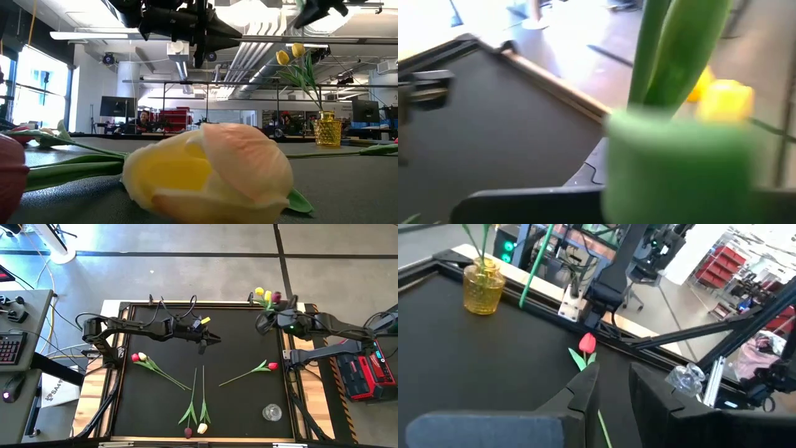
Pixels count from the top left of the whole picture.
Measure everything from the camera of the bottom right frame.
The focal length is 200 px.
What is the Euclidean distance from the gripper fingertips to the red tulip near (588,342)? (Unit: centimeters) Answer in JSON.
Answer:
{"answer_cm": 34.4}
